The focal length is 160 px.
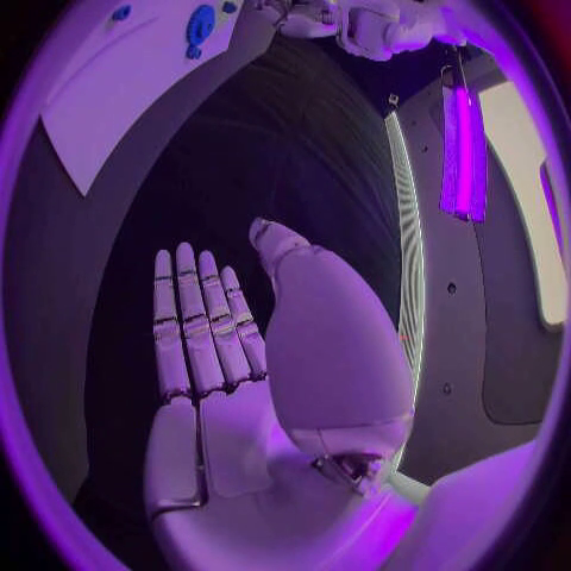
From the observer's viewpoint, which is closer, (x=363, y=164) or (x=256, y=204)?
(x=256, y=204)

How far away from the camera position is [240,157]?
2.071 ft

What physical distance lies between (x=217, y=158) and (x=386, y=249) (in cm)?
118.1

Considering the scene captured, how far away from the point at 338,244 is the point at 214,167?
0.682m

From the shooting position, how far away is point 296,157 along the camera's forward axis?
2.483 feet

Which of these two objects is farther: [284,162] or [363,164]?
[363,164]

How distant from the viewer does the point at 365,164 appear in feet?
3.410

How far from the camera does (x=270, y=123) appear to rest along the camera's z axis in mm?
706

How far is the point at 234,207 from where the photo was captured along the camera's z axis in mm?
610

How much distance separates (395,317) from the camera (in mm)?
1065

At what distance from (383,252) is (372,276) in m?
0.222

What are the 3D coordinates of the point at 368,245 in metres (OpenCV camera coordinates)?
(0.564, -0.211, 0.951)

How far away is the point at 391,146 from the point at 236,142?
5.922ft

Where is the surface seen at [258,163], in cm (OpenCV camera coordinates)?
(-10.6, -45.7, 66.6)

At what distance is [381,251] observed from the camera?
1016mm

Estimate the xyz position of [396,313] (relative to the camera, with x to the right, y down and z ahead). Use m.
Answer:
(0.910, 0.174, 1.077)

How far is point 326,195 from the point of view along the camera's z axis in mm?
822

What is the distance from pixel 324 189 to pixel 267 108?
0.509 meters

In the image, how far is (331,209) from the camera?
828 mm

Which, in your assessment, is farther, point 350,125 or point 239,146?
point 350,125

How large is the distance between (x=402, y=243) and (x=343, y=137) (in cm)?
86.4
